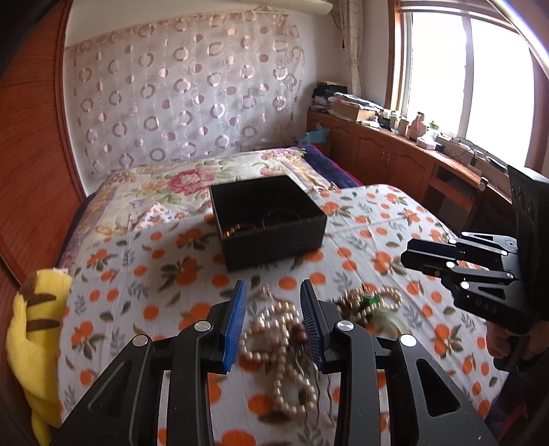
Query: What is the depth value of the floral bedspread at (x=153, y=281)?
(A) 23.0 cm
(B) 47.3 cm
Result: A
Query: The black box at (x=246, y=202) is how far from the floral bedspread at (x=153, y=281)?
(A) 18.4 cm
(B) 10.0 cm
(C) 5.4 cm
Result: A
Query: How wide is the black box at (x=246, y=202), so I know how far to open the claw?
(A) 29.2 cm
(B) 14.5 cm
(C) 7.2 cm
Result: B
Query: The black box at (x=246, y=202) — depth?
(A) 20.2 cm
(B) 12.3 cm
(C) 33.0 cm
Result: C
